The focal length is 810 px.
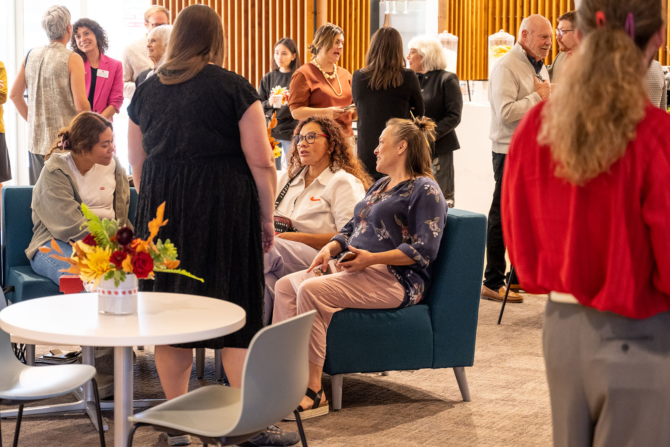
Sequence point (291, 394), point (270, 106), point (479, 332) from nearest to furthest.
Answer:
point (291, 394) → point (479, 332) → point (270, 106)

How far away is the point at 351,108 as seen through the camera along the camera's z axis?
5054 millimetres

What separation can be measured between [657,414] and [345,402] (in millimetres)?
2131

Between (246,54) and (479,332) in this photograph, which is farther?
(246,54)

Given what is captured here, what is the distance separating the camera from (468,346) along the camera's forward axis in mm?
3468

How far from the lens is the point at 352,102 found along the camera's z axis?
5.36 metres

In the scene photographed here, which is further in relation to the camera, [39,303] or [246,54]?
[246,54]

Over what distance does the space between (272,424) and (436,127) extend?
357 cm

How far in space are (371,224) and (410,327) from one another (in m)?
0.46

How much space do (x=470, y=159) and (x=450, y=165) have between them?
1787 millimetres

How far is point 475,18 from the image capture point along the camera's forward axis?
987 cm

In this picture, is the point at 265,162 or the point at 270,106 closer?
the point at 265,162

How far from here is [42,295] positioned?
365cm

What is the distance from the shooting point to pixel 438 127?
5.42 metres

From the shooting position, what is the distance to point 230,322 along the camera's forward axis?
2227 mm

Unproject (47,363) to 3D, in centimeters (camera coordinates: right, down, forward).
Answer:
(-141, 69, 400)

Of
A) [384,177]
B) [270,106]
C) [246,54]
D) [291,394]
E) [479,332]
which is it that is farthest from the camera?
[246,54]

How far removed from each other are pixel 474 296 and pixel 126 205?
1797mm

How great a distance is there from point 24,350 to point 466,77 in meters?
7.05

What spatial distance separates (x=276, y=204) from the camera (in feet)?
13.1

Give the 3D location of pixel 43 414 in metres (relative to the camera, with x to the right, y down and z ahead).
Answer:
(-1.18, 0.77, 3.29)

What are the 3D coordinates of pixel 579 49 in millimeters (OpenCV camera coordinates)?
(440, -314, 1467)

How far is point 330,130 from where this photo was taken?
154 inches
